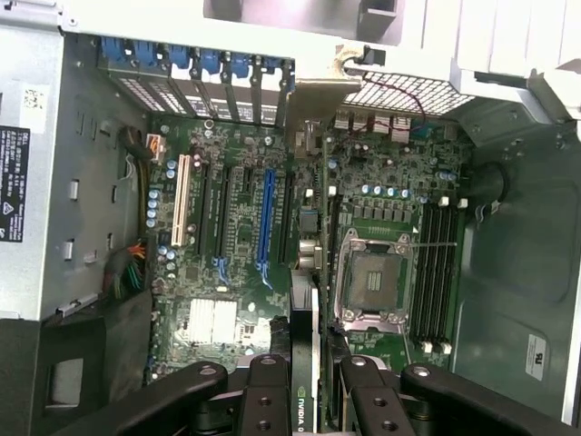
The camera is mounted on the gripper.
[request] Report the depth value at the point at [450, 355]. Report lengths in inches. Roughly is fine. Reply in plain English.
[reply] From the lens, the point at [450, 355] is about 15 in away.
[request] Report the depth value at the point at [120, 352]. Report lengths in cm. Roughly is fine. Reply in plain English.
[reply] The estimated depth of the point at [120, 352] from the camera is 26 cm.
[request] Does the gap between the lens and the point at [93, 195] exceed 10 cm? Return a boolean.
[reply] true
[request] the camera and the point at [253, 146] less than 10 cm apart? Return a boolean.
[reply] false
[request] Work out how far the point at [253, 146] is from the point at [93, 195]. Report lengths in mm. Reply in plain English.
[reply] distance from the point at [253, 146] to the point at [93, 195] is roughly 155 mm
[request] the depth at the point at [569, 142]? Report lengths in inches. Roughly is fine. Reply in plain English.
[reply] The point at [569, 142] appears at a camera distance of 9 in.
